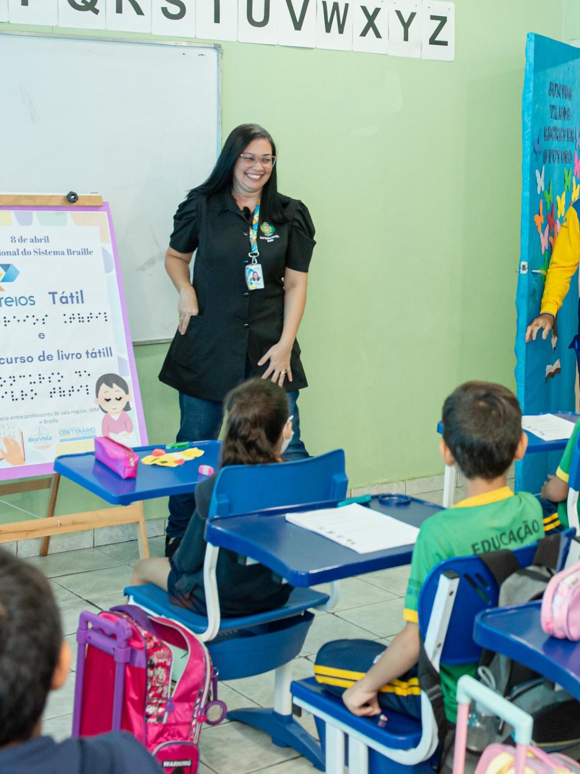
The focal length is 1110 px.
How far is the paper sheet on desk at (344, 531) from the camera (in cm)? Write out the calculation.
Edges: (285, 516), (418, 532)
True size ≈ 30.3 cm
Apparent size = √((418 − 285)² + (532 − 516)²) = 134 px
Depth = focal length × true size / apparent size = 1110 × 30.3 / 134 = 251.0 cm
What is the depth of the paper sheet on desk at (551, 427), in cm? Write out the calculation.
Edges: (522, 428), (574, 423)
True size ≈ 17.6 cm
Apparent size = √((574 − 522)² + (428 − 423)²) = 52 px
Depth = focal length × true size / apparent size = 1110 × 17.6 / 52 = 375.7 cm
